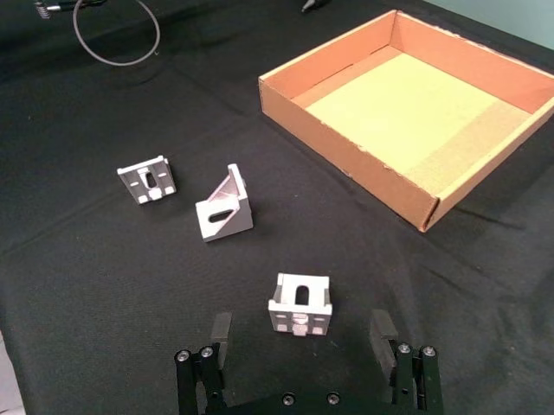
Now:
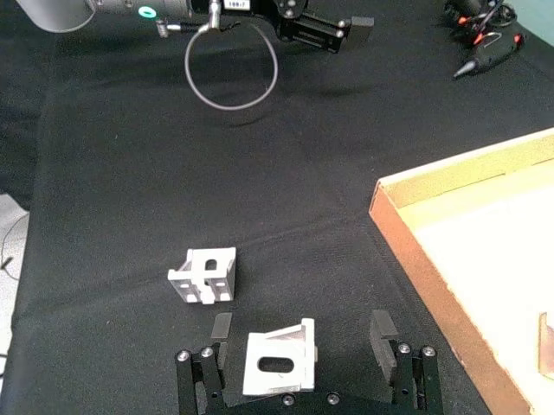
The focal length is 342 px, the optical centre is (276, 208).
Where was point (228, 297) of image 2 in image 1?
[172, 190]
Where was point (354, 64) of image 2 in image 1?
[223, 20]
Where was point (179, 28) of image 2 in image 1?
[59, 7]
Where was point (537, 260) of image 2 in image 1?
[386, 108]
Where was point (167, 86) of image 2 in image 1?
[62, 69]
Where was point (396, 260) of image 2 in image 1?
[292, 134]
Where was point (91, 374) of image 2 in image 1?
[76, 275]
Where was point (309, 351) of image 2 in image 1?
[240, 181]
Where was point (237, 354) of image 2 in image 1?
[192, 224]
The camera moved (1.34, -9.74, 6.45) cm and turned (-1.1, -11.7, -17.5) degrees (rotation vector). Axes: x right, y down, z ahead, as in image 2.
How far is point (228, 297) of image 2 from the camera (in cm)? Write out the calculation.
In image 1: (172, 190)
Lens distortion: small
Without the rotation = (172, 190) rotated by (1.1, 11.7, 17.5) degrees = (254, 165)
Disparity in y = 165 - 297 = -132 px
Pixels from centre = 165 - 208 = -43 px
Depth = (focal length × move down - pixels from centre × move ahead) / disparity = (342 × (-9.74) - (-43) × 6.45) / (-132) = (-3331.08 - (-277.35)) / (-132) = -3053.73 / (-132) = 23.1 cm
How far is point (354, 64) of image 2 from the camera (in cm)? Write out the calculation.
In image 1: (223, 20)
Lens distortion: small
Without the rotation = (223, 20) rotated by (1.1, 11.7, 17.5) degrees = (353, 13)
Disparity in y = 13 - 64 = -51 px
Pixels from centre = 13 - 208 = -195 px
Depth = (focal length × move down - pixels from centre × move ahead) / disparity = (342 × (-9.74) - (-195) × 6.45) / (-51) = (-3331.08 - (-1257.75)) / (-51) = -2073.33 / (-51) = 40.7 cm
